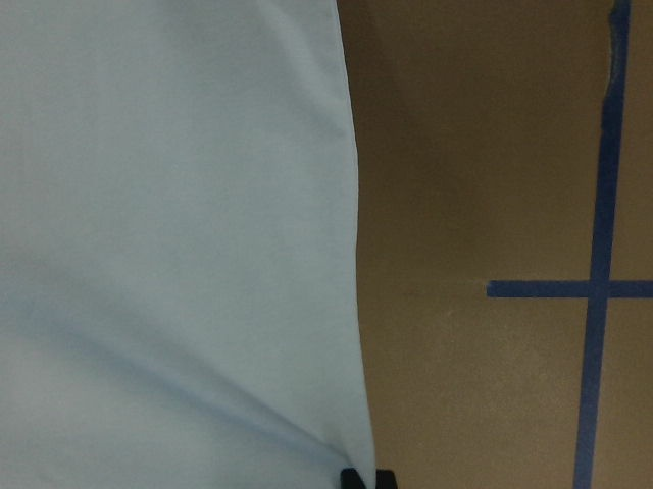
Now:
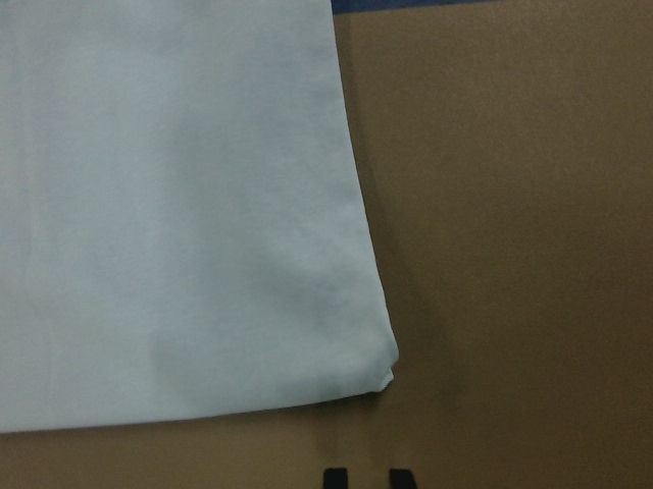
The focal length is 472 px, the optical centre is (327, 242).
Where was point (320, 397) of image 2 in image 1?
out of view
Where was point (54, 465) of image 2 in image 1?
out of view
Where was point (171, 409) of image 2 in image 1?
out of view
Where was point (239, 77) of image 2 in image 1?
out of view
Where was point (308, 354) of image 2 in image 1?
out of view
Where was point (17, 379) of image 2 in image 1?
out of view
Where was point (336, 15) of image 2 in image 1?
out of view
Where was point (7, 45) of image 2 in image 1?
out of view
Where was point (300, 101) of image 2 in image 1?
out of view
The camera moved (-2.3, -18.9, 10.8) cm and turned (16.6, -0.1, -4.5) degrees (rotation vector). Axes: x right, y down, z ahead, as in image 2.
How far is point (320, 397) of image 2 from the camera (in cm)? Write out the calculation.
Same point in image 1: out of view, so can't triangulate
Depth by eye ≈ 17.6 cm
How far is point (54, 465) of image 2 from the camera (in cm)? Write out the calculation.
Same point in image 1: out of view, so can't triangulate
Depth by eye ≈ 19.2 cm
